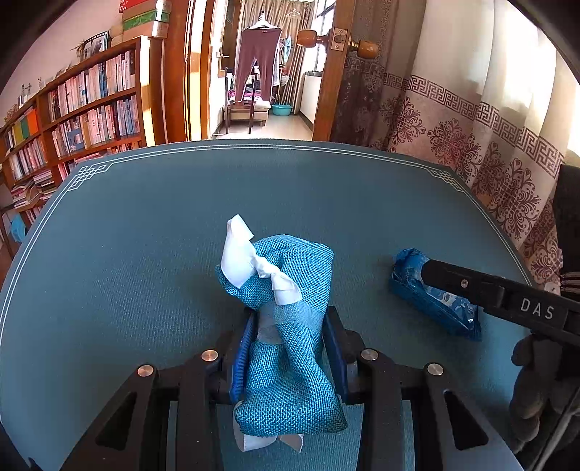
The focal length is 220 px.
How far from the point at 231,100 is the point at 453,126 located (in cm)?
275.9

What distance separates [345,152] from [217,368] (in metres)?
0.341

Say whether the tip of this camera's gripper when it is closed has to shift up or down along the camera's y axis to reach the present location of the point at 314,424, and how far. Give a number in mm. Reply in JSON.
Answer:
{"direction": "down", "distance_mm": 27}

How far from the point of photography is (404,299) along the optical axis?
0.159 metres

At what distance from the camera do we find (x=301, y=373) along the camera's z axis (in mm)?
78

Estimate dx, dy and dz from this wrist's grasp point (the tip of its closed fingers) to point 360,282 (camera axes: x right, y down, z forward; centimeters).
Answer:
(5.4, -1.4, 3.7)

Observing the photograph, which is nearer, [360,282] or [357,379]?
[357,379]

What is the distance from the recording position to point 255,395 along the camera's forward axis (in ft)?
0.241

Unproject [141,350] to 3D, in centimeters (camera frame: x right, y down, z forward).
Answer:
(-9.6, 6.1, 11.0)

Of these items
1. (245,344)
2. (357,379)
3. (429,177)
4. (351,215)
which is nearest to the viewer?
(357,379)

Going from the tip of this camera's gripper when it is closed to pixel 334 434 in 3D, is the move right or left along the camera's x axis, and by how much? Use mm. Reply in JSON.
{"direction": "right", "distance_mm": 25}

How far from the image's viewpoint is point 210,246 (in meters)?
0.170

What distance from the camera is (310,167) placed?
27.0 centimetres

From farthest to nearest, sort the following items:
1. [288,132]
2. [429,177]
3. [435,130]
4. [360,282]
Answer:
[288,132] > [435,130] > [429,177] > [360,282]

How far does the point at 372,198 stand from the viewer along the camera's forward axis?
0.246m

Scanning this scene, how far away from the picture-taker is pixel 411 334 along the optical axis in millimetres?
142

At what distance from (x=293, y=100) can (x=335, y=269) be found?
418.8 centimetres

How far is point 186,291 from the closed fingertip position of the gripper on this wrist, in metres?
0.075

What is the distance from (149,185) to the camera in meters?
0.213

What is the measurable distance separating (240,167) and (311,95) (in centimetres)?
358.5

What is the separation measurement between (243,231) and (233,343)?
0.167ft

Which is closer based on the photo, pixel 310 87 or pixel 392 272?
pixel 392 272

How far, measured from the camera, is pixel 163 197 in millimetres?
202

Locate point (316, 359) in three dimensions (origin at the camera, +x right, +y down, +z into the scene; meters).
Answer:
(0.011, 0.046, 0.092)

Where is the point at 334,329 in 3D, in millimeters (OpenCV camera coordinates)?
(20, 33, 97)

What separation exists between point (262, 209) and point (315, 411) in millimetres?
175

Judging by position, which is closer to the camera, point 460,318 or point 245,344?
point 245,344
